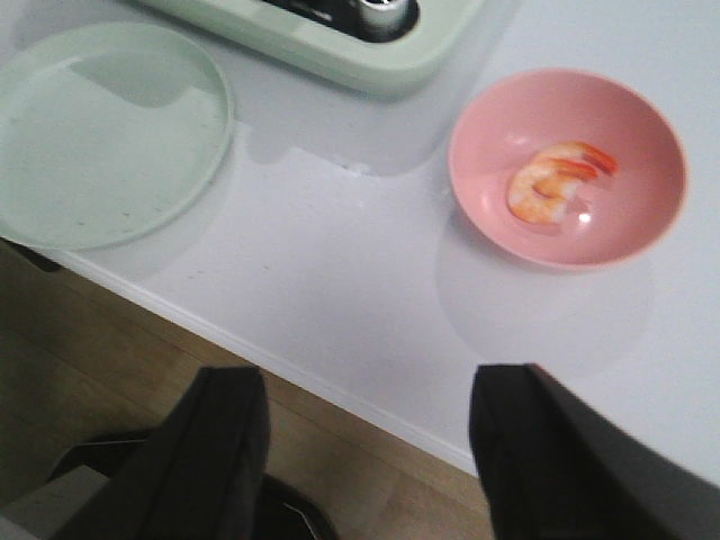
Can you see whether the spot at pixel (452, 486) or the spot at pixel (579, 318) is farther from the camera? the spot at pixel (452, 486)
Estimate the camera's range to the spot at pixel (708, 277). Roughly is fine. approx. 35 centimeters
For this image, determine the depth of the spot at pixel (465, 170). Roughly is fine. approx. 35 centimeters
